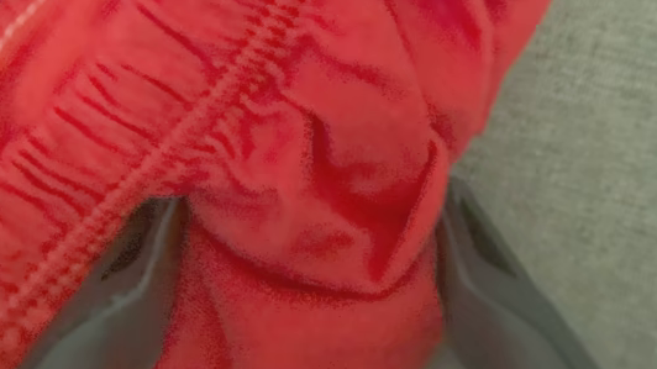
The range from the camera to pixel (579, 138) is 84 millimetres.
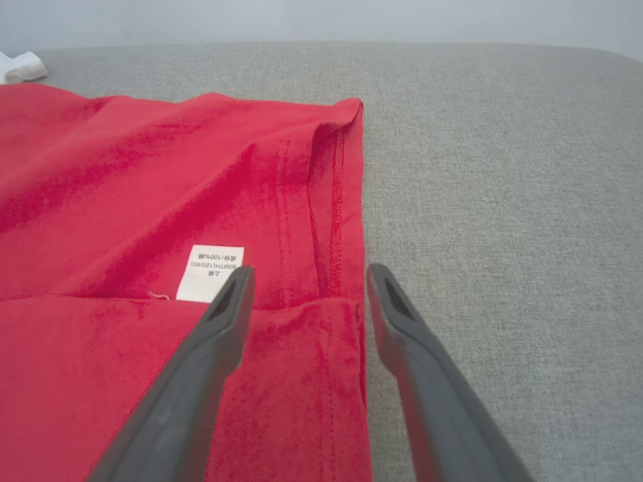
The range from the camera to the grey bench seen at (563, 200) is 190 millimetres.
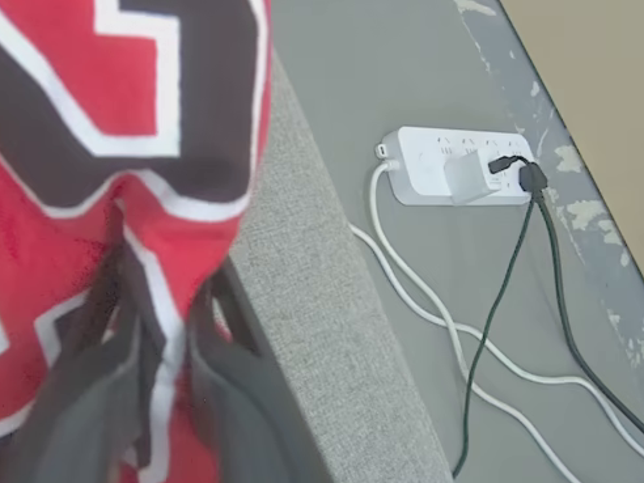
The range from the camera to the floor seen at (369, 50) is 803 millimetres.
